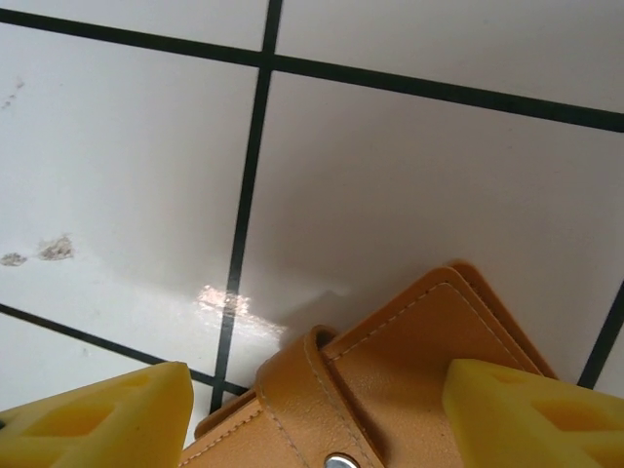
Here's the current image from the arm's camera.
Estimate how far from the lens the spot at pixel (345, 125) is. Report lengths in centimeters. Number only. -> 9.8
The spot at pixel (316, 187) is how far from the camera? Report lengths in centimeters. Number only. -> 10.4
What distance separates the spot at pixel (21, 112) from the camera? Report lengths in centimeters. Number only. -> 12.1
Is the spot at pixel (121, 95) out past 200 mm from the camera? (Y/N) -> N.
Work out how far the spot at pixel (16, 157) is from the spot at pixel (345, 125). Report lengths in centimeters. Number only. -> 11.0
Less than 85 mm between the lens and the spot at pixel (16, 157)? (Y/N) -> N.
